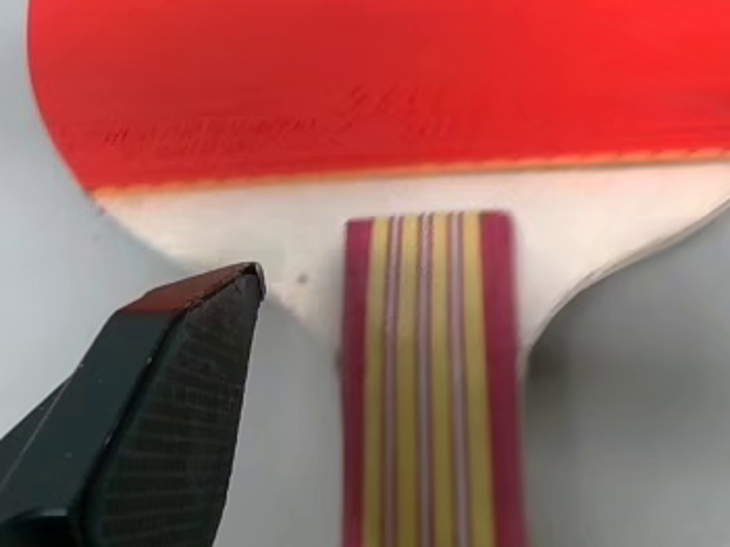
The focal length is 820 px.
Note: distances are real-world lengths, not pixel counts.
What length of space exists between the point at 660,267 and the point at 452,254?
0.033 metres

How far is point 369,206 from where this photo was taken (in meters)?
0.126

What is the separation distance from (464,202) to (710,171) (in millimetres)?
38

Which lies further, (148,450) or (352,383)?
(352,383)

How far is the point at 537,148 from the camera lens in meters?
0.125

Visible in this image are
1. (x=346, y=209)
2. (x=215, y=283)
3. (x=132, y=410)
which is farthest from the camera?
(x=346, y=209)

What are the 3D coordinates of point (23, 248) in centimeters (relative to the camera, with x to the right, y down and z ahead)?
(-5.8, -0.5, 14.7)

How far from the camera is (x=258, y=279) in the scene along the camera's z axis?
10.1 cm

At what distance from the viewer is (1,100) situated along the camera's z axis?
157 mm

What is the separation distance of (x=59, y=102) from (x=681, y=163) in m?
0.103

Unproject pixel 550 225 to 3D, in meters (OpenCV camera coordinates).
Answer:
(0.028, -0.007, 0.121)

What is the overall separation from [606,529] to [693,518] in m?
0.012

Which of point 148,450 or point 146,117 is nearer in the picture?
point 148,450

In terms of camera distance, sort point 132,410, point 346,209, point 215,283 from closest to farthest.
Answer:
point 132,410 → point 215,283 → point 346,209

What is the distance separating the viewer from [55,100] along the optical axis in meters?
0.143

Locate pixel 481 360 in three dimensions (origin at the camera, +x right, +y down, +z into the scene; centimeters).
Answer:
(1.6, 1.2, 11.3)

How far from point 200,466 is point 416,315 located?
4.3 cm

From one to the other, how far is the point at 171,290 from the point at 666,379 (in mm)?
72

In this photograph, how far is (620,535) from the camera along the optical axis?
114mm

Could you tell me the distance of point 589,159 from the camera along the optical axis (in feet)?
0.405

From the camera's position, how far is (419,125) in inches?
5.08

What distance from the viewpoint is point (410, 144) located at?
128 millimetres

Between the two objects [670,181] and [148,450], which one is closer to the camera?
[148,450]
